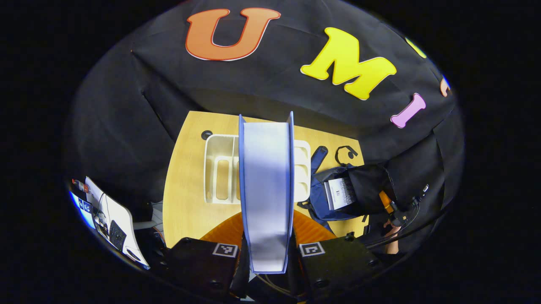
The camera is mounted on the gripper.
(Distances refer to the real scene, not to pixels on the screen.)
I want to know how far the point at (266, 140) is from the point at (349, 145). Close to 86.5 centimeters.
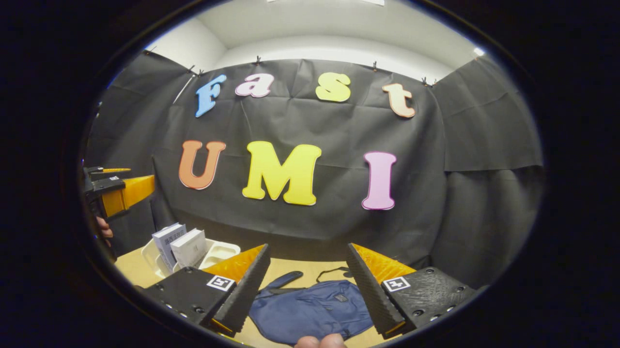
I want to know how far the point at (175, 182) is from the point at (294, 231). Close to 74.4 centimeters.
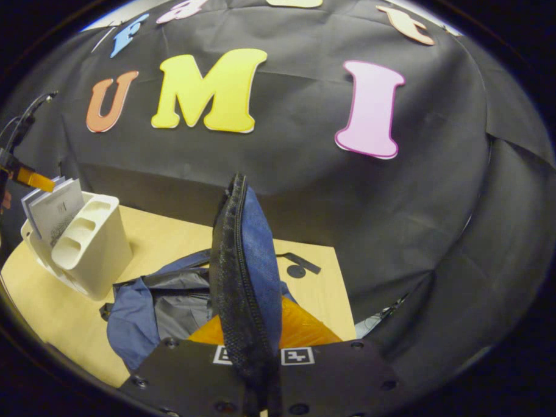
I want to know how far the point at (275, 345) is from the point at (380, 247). Close to 69.7 centimeters.
